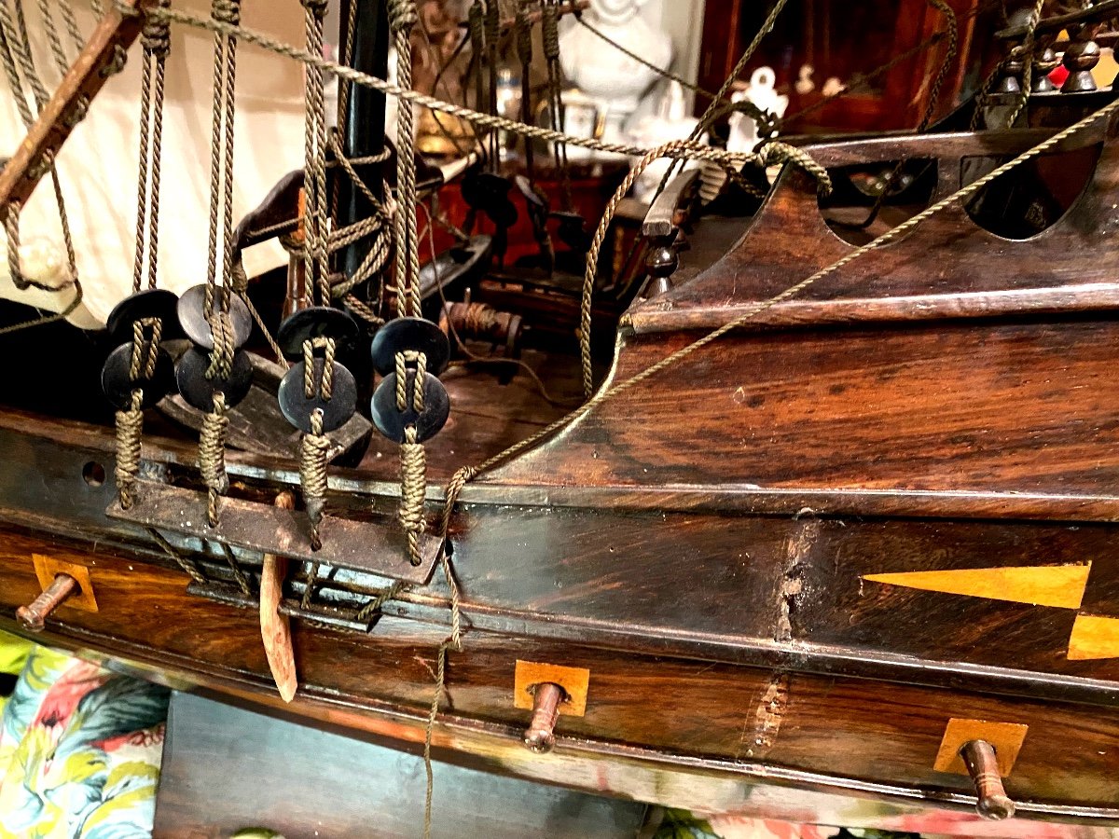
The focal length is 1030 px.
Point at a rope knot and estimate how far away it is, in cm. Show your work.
Position in the image: (413, 491)
Endpoints: (412, 425), (414, 564)
Size in pixels = √((414 - 412)² + (564 - 425)²) = 139 px
Actual size ≈ 4.5 cm
Distance from the camera = focal length × actual size / size in pixels = 1030 × 4.5 / 139 = 33.3 cm
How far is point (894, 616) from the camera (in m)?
0.347
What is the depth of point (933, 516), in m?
0.330
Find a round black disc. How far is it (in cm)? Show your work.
Position in the image: (313, 328)
Endpoints: (276, 337), (352, 319)
Size in pixels = √((352 - 276)² + (337 - 319)²) = 78 px
Actual size ≈ 2.5 cm
Distance from the camera = focal length × actual size / size in pixels = 1030 × 2.5 / 78 = 33.0 cm
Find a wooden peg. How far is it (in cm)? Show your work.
Position in the image: (274, 617)
Endpoints: (276, 497), (285, 700)
Size in pixels = √((285 - 276)² + (700 - 497)²) = 203 px
Actual size ≈ 7.6 cm
Distance from the camera = focal length × actual size / size in pixels = 1030 × 7.6 / 203 = 38.6 cm
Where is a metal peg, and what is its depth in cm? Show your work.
Position in the image: (986, 779)
Endpoints: (973, 740), (1001, 818)
Size in pixels = √((1001 - 973)² + (818 - 740)²) = 83 px
Actual size ≈ 2.8 cm
Distance from the camera = focal length × actual size / size in pixels = 1030 × 2.8 / 83 = 34.7 cm
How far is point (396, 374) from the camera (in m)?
0.325
